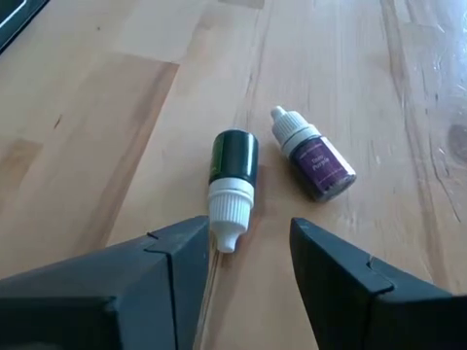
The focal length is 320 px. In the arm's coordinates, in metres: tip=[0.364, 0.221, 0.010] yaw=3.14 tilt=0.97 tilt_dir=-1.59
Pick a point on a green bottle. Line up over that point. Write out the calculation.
Green bottle: at (233, 174)
Spot straight below the gripper: (248, 249)
Offset right in the picture ≈ -0.007 m
Offset up in the picture ≈ 0.024 m
Picture right, in the arm's axes = (cos(yaw), sin(yaw)) = (cos(3.14), sin(3.14)) = (-1.000, 0.002)
Picture up, in the arm's axes = (-sin(yaw), cos(yaw)) = (-0.002, -1.000)
Move = offset right · picture right + offset up · picture up = -0.007 · (-1.000, 0.002) + 0.024 · (-0.002, -1.000) = (0.007, -0.024) m
Target = tip + move = (0.364, 0.221) + (0.007, -0.024) = (0.371, 0.197) m
Length of the move = √(0.007² + (-0.024)²) = 0.025 m
Lined up to begin with (within 0.02 m)? 0.025 ≥ 0.02, so no
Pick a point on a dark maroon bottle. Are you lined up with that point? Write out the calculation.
Dark maroon bottle: at (317, 161)
Spot straight below the gripper: (248, 249)
Offset right in the picture ≈ 0.028 m
Offset up in the picture ≈ 0.032 m
Picture right, in the arm's axes = (cos(yaw), sin(yaw)) = (cos(3.14), sin(3.14)) = (-1.000, 0.002)
Picture up, in the arm's axes = (-sin(yaw), cos(yaw)) = (-0.002, -1.000)
Move = offset right · picture right + offset up · picture up = 0.028 · (-1.000, 0.002) + 0.032 · (-0.002, -1.000) = (-0.028, -0.032) m
Target = tip + move = (0.364, 0.221) + (-0.028, -0.032) = (0.336, 0.189) m
Length of the move = √((-0.028)² + (-0.032)²) = 0.043 m
Lined up (within 0.02 m)? 0.043 ≥ 0.02, so no
